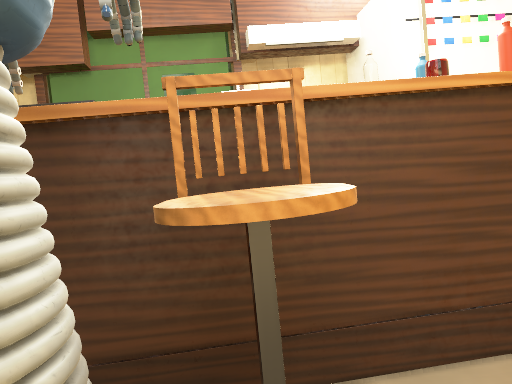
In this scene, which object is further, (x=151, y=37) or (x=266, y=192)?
(x=151, y=37)

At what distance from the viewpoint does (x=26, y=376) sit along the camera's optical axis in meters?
0.450

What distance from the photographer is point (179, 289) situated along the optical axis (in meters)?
1.276

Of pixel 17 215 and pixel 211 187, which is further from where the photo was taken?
pixel 211 187

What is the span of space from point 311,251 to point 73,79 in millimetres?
2934

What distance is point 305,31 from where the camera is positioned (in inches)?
127.54

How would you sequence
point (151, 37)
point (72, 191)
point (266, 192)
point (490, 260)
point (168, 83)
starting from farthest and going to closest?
1. point (151, 37)
2. point (490, 260)
3. point (72, 191)
4. point (168, 83)
5. point (266, 192)

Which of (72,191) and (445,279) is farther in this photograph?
(445,279)

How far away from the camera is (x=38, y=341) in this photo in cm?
46.5

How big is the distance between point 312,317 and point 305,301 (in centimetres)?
5.9

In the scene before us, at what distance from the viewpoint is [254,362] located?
1.304m

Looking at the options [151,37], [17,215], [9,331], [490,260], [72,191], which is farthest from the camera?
[151,37]

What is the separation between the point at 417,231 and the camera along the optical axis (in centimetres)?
136.9

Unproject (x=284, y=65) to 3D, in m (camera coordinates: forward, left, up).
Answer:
(3.772, -0.265, 1.177)

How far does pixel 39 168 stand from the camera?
3.968ft

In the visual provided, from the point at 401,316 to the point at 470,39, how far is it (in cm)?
224.2

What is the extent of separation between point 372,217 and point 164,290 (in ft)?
2.343

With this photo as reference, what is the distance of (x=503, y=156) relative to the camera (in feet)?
4.585

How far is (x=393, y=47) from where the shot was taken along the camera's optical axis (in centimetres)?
289.0

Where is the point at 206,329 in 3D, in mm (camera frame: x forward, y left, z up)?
(1292, 158, -438)

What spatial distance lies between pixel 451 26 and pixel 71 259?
277.2 cm

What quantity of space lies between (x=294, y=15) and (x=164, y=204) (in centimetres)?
303.7

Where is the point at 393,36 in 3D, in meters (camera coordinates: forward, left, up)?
(2.873, -0.975, 1.102)
